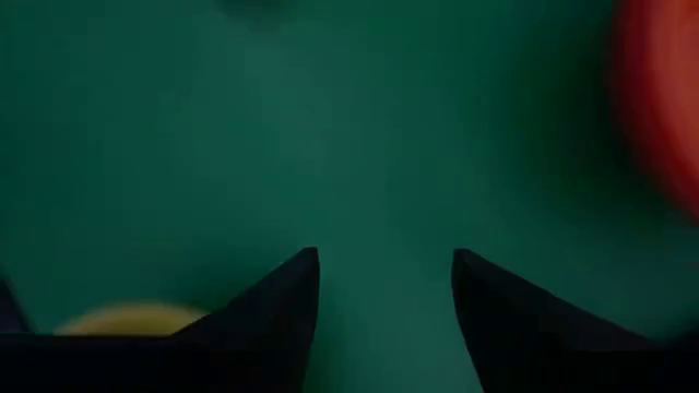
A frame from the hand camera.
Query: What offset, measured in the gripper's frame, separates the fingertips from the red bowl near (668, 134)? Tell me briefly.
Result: Estimate: 13.1cm to the right, 2.7cm up and 6.2cm forward.
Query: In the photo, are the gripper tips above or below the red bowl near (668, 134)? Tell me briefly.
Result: In the photo, the gripper tips are below the red bowl near (668, 134).
